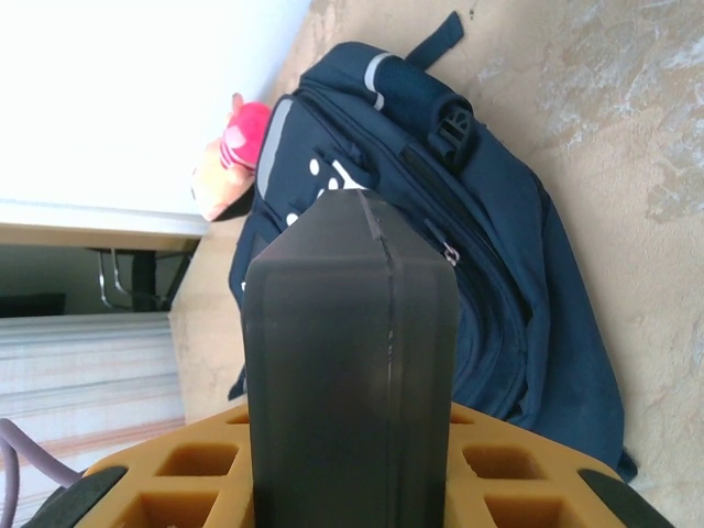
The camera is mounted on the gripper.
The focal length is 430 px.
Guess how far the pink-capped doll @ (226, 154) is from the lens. 56.6 centimeters
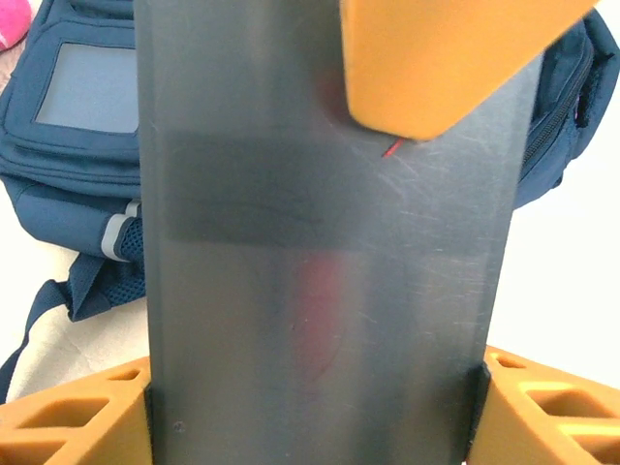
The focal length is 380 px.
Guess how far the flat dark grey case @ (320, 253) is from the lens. 6.7 centimeters
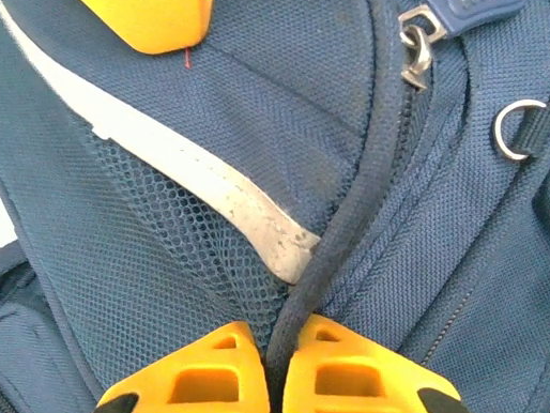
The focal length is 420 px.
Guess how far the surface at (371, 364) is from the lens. 7.1 centimeters
